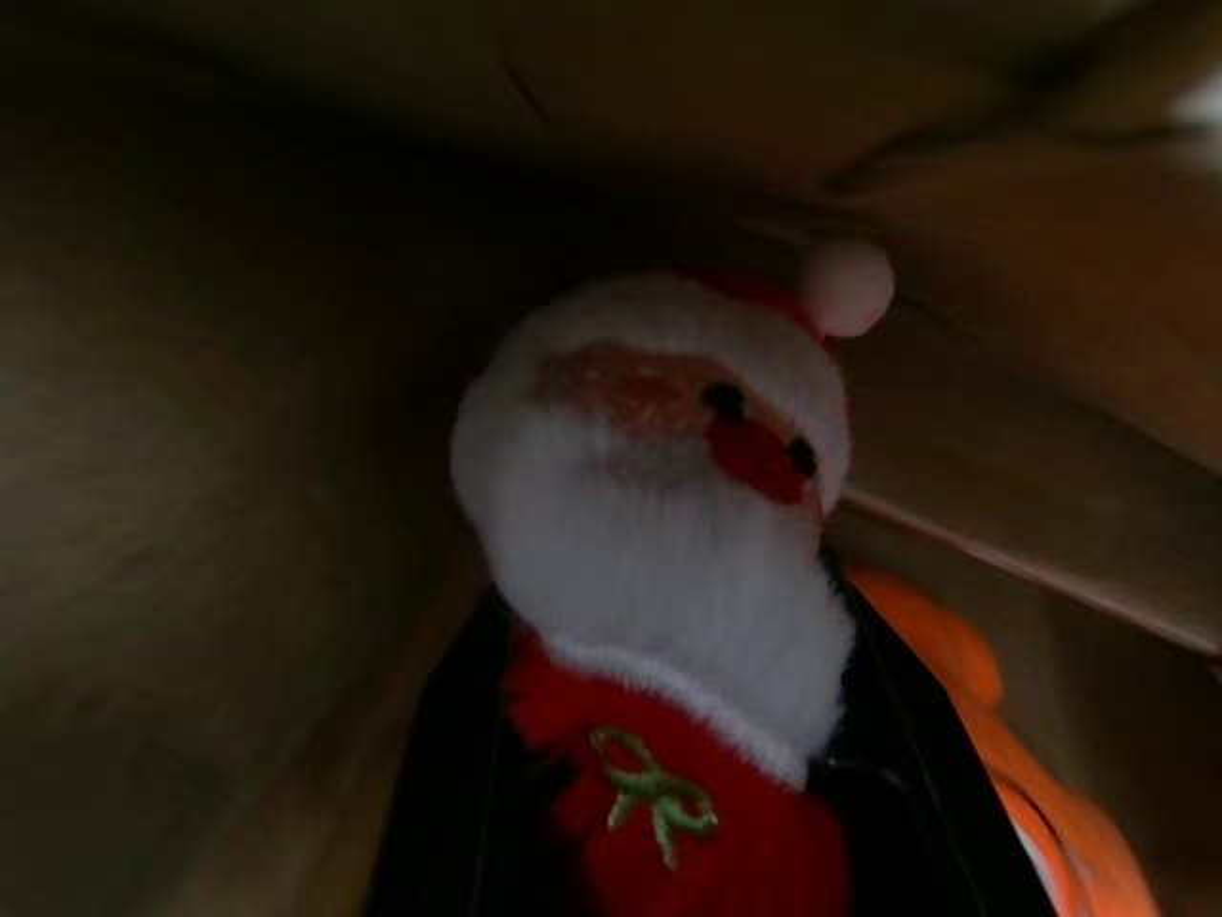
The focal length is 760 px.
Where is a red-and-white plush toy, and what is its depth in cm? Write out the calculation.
Location: (652, 457)
Opposite edges: (492, 562), (831, 587)
Size in the image = sqrt((831 - 492)^2 + (587 - 562)^2) = 340 px
Real size: about 3.1 cm
Distance from the camera = focal length * real size / size in the image = 760 * 3.1 / 340 = 6.9 cm
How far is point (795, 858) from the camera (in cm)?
6.1
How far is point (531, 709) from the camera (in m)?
0.065
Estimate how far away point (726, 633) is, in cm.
6.3
